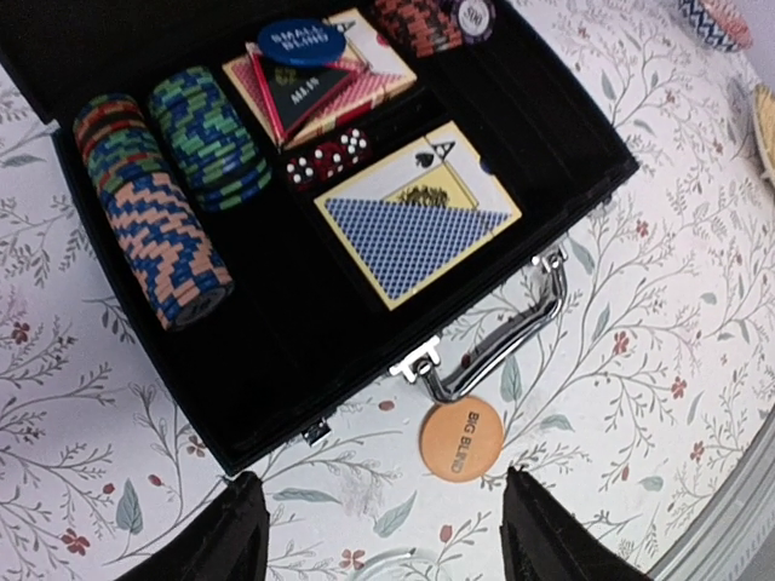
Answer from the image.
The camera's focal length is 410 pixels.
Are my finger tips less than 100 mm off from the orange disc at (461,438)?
No.
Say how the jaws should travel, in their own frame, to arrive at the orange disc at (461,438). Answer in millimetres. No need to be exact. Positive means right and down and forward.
41, 79, 92
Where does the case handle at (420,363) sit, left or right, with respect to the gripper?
right
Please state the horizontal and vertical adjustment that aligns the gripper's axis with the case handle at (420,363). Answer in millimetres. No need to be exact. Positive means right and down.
16, 28
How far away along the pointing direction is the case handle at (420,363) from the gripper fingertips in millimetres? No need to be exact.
93
